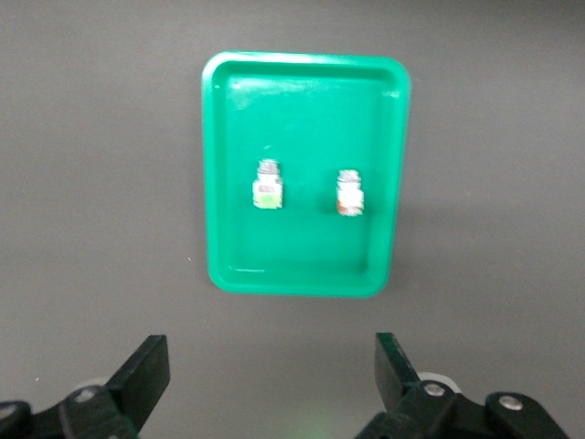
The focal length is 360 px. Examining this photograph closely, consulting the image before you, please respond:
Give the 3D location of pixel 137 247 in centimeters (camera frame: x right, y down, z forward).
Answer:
(-24.2, 3.7, 54.1)

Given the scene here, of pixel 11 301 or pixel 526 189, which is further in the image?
pixel 11 301

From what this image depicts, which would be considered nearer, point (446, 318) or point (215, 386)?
point (446, 318)

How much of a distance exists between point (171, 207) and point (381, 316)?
1.216ft

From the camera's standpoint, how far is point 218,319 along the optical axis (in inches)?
22.68

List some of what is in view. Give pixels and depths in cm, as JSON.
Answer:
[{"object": "green tray", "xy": [228, 137], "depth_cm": 49.3}]

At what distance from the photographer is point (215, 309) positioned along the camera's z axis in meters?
0.57

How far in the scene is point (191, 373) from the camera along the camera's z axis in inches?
23.89

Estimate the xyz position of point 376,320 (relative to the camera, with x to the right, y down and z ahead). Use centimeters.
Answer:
(13.1, 15.8, 57.4)

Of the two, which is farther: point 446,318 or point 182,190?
point 446,318

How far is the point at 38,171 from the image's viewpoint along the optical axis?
0.51m

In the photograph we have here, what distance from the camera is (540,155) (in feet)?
1.63

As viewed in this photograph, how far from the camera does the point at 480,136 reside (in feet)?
1.61

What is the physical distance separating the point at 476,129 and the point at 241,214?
0.35 metres

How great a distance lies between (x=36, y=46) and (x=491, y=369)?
0.84 meters

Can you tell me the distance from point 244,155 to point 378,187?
0.644 ft

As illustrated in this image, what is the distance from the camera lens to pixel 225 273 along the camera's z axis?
0.53 m

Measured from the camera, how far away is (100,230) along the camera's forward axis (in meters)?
0.53
